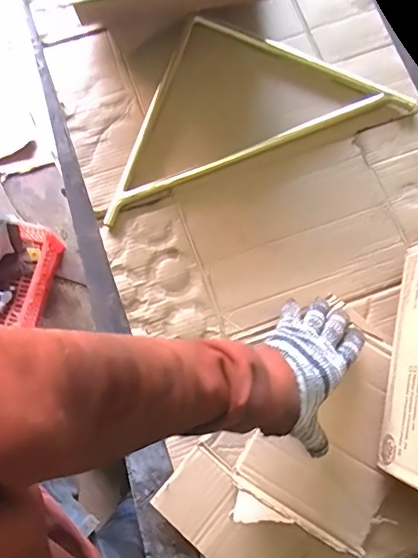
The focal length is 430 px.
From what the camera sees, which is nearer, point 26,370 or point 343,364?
point 26,370

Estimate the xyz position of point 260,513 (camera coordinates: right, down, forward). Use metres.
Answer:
(0.060, 0.269, 0.490)

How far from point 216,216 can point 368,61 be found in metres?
0.335

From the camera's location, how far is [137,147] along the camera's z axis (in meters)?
0.617

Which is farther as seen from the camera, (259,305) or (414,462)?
(259,305)

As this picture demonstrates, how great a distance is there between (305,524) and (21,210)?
120.5cm

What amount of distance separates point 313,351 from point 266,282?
14.1 cm

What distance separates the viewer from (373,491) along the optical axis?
19.89 inches

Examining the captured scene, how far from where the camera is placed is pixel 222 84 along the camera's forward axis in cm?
62.7

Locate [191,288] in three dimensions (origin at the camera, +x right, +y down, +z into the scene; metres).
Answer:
(-0.023, 0.013, 0.581)

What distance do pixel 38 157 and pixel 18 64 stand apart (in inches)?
11.12

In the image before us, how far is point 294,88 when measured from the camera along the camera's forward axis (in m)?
0.634

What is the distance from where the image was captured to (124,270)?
58.7cm

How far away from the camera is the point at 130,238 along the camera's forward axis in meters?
0.597

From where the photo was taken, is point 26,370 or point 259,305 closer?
point 26,370

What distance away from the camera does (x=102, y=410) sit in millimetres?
271

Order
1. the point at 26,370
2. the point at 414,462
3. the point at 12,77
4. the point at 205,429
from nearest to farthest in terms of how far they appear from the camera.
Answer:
1. the point at 26,370
2. the point at 205,429
3. the point at 414,462
4. the point at 12,77

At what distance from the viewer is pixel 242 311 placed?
58.0 cm

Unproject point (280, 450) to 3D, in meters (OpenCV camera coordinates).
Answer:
(0.087, 0.209, 0.521)

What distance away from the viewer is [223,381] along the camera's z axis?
370 mm

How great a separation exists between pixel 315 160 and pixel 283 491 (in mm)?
438

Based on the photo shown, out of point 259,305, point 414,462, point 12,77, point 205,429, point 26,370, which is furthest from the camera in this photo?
point 12,77

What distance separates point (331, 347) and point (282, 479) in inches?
6.76
